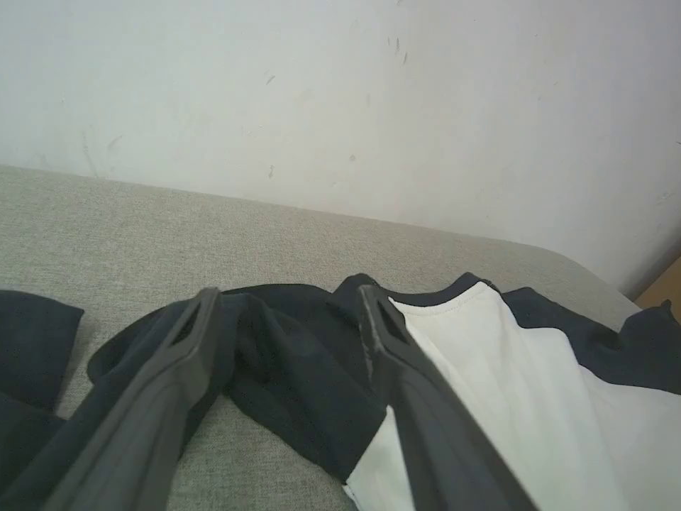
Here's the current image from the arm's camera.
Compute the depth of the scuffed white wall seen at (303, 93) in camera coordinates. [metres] 0.483 m
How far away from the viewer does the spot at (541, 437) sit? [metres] 0.229 m
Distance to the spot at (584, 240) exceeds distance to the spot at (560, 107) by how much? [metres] 0.223 m
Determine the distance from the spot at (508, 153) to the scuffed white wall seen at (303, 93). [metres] 0.379 m
